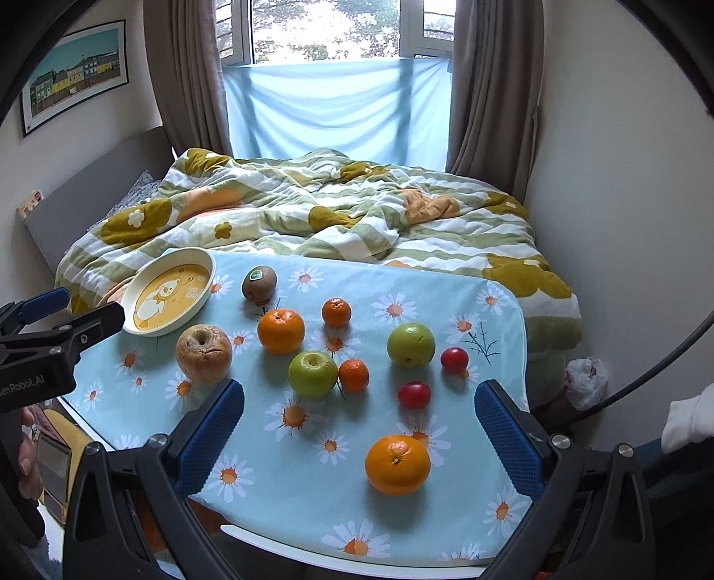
Question: How far does the spot at pixel (309, 442) lie from the point of view of this shot?
Answer: The scene depth at the spot at pixel (309, 442) is 0.252 m.

Question: Find the depth of the spot at pixel (314, 514).
Answer: The z-distance from the camera to the spot at pixel (314, 514) is 0.199 m.

Question: Between the spot at pixel (130, 227) and the spot at pixel (545, 396), how far is it?
Answer: The 3D distance between the spot at pixel (545, 396) and the spot at pixel (130, 227) comes to 1.483 m.

Question: distance camera the spot at pixel (130, 227)
Answer: From where the picture was taken, the spot at pixel (130, 227) is about 0.756 m away.

Question: If I'm looking through this camera, how far away is the spot at pixel (270, 341)?
Answer: The z-distance from the camera to the spot at pixel (270, 341) is 0.300 m.

Question: how far apart the spot at pixel (314, 514) and the spot at pixel (309, 442)
Answer: In the real scene, the spot at pixel (314, 514) and the spot at pixel (309, 442) are separated by 0.078 m, point to point.

Question: Please estimate how far the spot at pixel (270, 341) lies from the spot at pixel (198, 395).
Answer: The straight-line distance between the spot at pixel (270, 341) and the spot at pixel (198, 395) is 0.118 m.

